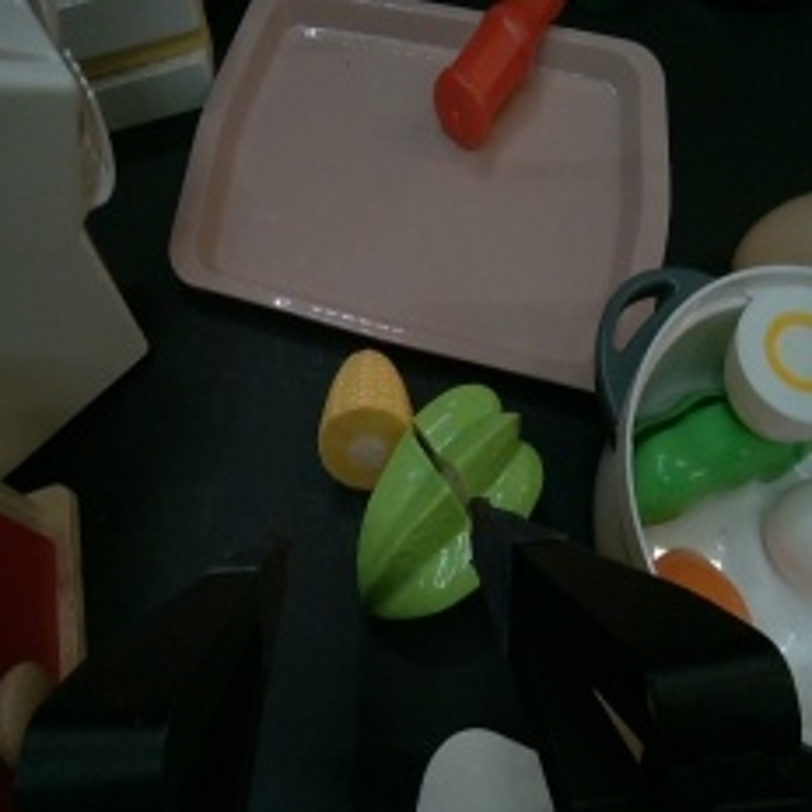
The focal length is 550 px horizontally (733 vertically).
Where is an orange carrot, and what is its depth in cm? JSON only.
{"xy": [502, 61], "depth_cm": 24.4}
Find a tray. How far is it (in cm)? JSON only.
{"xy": [376, 194], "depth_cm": 26.1}
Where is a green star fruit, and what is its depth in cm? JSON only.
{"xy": [449, 526], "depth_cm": 18.1}
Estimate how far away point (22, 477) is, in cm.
22.9
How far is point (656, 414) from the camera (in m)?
0.199
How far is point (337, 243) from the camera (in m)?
0.256
